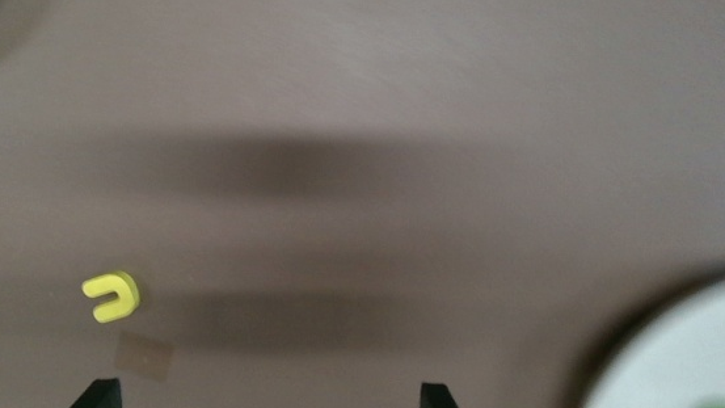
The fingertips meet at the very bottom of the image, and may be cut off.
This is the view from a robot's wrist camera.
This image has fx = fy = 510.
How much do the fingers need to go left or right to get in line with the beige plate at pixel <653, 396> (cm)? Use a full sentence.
The lateral move that lines the hand up with the beige plate at pixel <653, 396> is 19 cm to the right.
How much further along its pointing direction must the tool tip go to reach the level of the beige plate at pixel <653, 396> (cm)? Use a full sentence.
The approach depth from the fingertips to the beige plate at pixel <653, 396> is about 8 cm.
